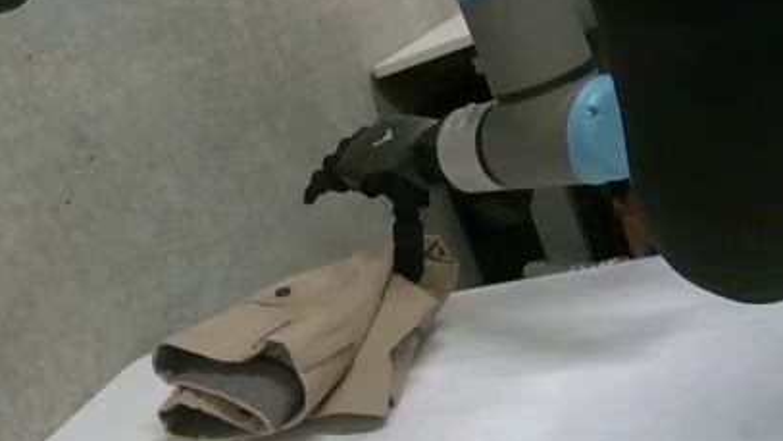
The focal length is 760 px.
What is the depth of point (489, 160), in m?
0.533
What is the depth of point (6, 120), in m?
0.856
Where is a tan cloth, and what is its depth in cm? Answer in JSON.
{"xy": [322, 345], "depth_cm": 55.3}
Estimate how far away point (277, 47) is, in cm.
141.7
